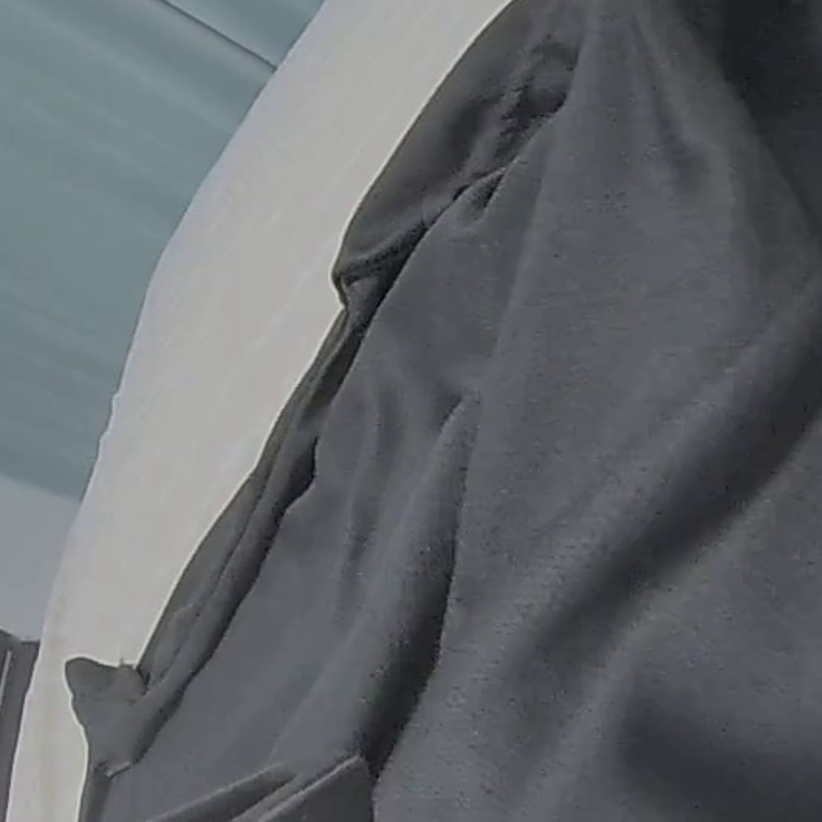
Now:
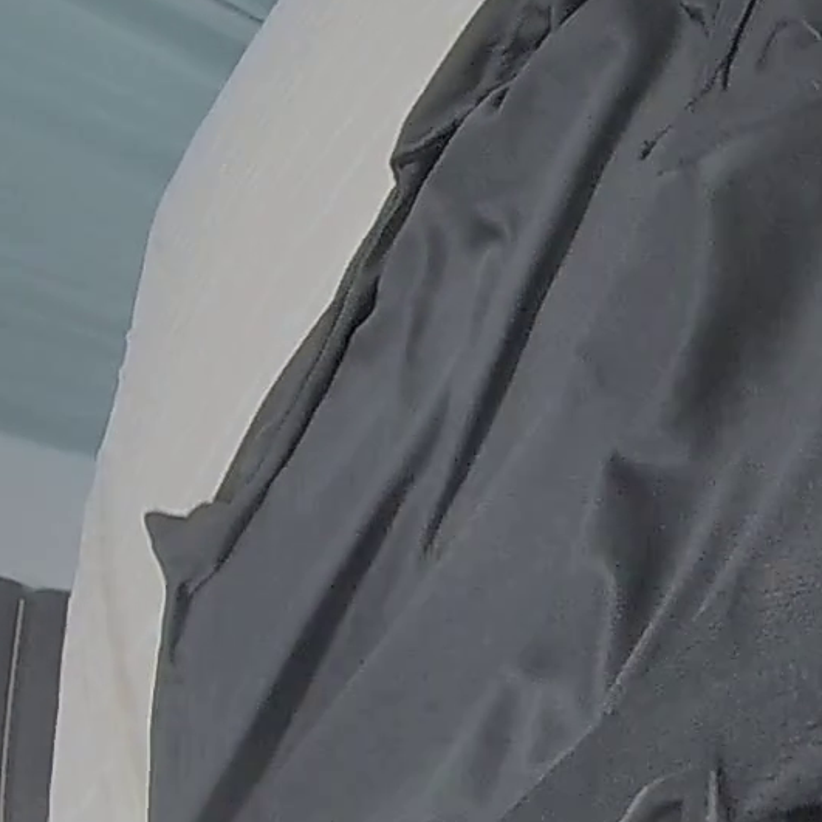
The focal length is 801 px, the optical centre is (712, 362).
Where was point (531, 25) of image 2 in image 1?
[546, 76]
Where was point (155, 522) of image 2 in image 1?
[80, 673]
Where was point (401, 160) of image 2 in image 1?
[350, 273]
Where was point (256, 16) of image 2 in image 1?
[274, 60]
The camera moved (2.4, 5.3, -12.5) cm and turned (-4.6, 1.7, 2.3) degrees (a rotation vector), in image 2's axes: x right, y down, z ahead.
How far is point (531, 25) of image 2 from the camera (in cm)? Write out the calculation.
In image 1: (546, 76)
Lens distortion: too large to triangulate
Estimated depth ~ 31.9 cm
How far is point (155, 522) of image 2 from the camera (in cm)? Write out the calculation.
In image 1: (80, 673)
Lens distortion: too large to triangulate
Estimated depth ~ 51.6 cm
